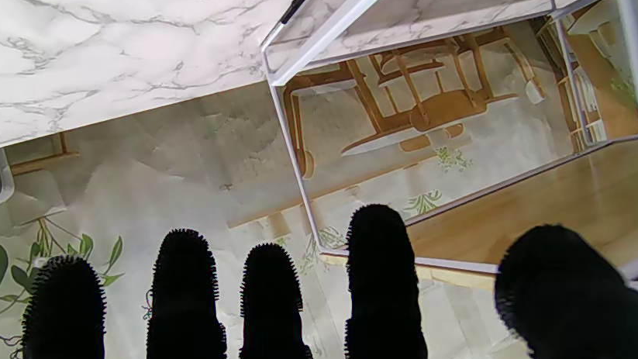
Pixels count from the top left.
how far behind the surface at 117,350, depth-wise, is the surface at 522,101? Answer: 371 mm
how far between the surface at 522,101 and the surface at 25,159 Answer: 913 mm
What is the distance between the camera and the surface at 317,129? Answer: 728 mm
Estimate depth: the surface at 5,319. Answer: 523 mm
At what distance from the camera does the surface at 129,146 appear? Answer: 623 mm
Using depth, how far is the surface at 101,12 from the surface at 129,146? Answer: 448 mm
checking depth order, the surface at 101,12 or the surface at 25,159 nearer the camera? Answer: The surface at 101,12
